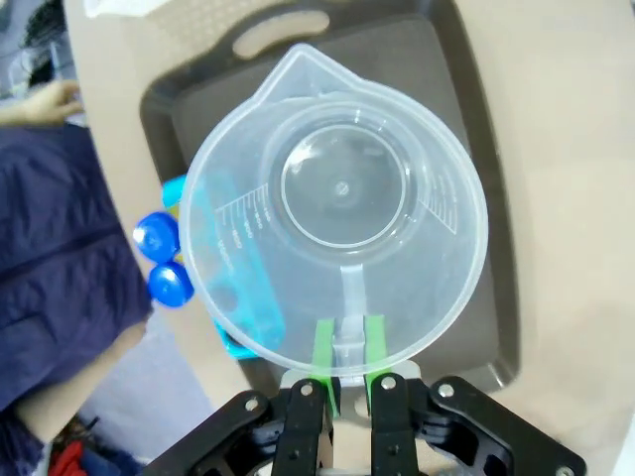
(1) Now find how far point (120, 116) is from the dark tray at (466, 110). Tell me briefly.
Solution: approx 33.3 cm
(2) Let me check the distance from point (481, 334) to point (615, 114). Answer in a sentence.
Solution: I'd say 26.5 cm.
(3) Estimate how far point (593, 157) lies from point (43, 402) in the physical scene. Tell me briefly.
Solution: Just about 70.3 cm.
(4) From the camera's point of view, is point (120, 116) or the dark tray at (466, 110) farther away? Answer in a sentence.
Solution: It would be point (120, 116).
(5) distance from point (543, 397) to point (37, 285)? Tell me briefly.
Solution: Approximately 60.9 cm.
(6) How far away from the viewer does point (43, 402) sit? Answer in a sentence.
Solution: It's roughly 34.7 cm from the lens.
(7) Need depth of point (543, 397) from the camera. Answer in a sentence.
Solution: I'd say 35.8 cm.
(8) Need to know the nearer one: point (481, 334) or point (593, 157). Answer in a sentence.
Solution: The nearer one is point (593, 157).
